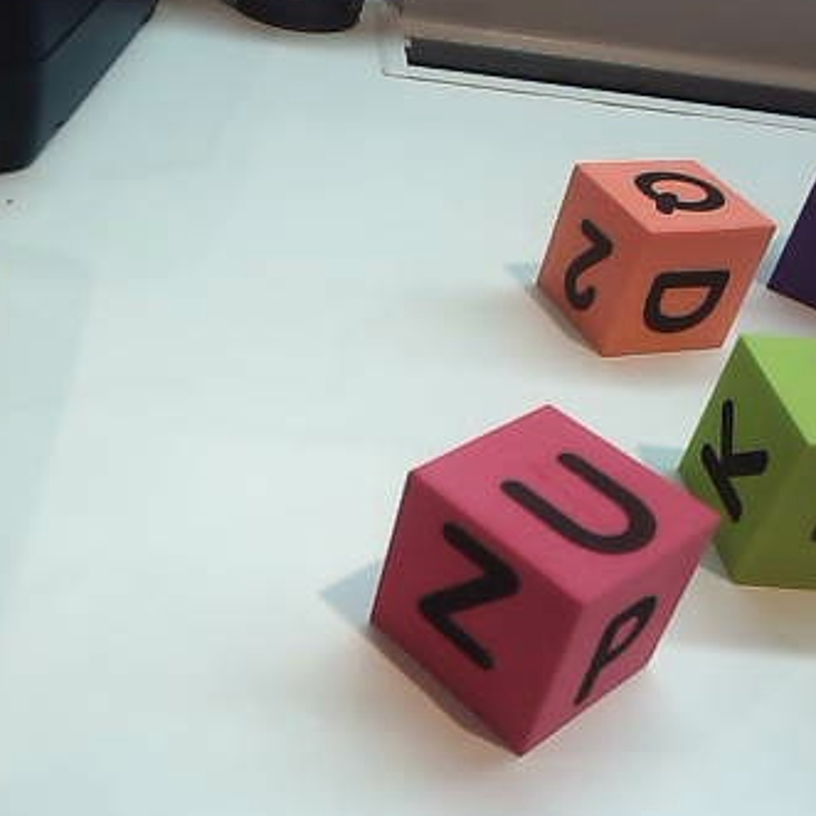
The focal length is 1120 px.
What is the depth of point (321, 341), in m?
0.381
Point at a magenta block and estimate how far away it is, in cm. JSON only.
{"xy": [546, 553], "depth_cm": 23.4}
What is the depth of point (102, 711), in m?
0.250
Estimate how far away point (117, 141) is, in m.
0.486
